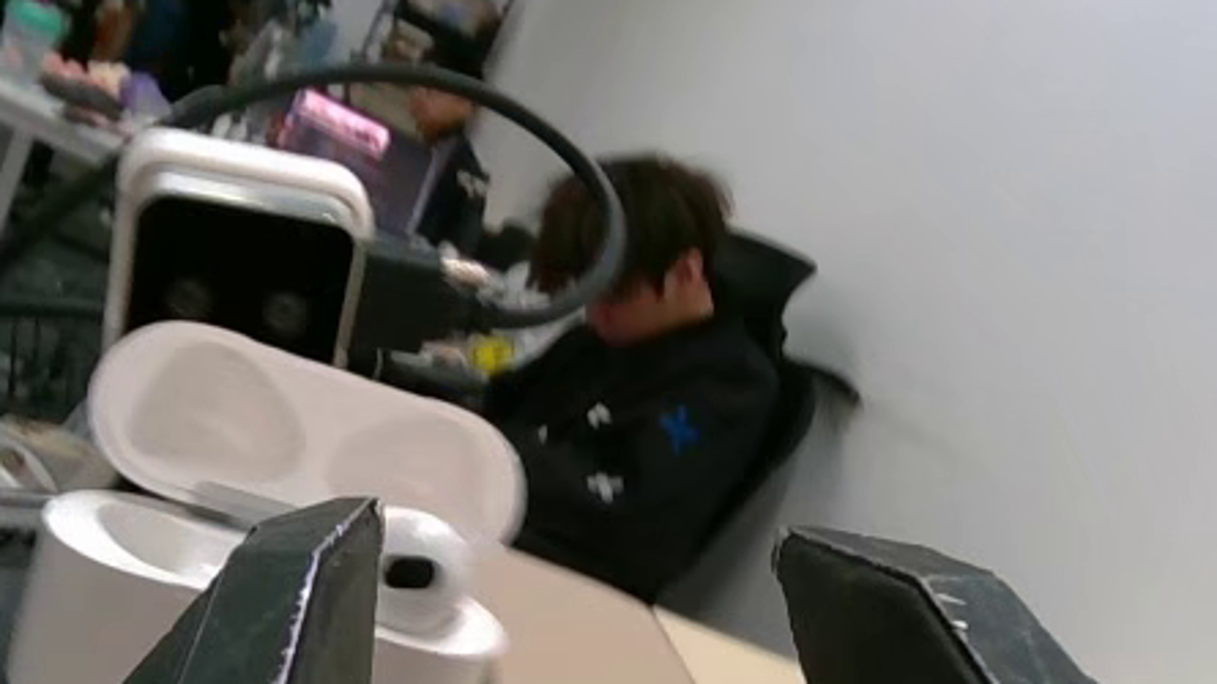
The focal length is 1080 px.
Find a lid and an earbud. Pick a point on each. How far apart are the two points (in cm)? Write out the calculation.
Lid: at (217, 422), depth ≈ 17.9 cm
Earbud: at (425, 562), depth ≈ 14.9 cm
Difference in the image plane ≈ 4.2 cm
Depth difference = 17.9 − 14.9 = 3.0 cm
Total distance = √(difference in the image plane² + depth difference²) = √(4.2² + 3.0²) = 5.2 cm
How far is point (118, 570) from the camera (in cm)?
13.1
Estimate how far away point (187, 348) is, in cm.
18.1
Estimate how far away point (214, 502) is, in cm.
17.1
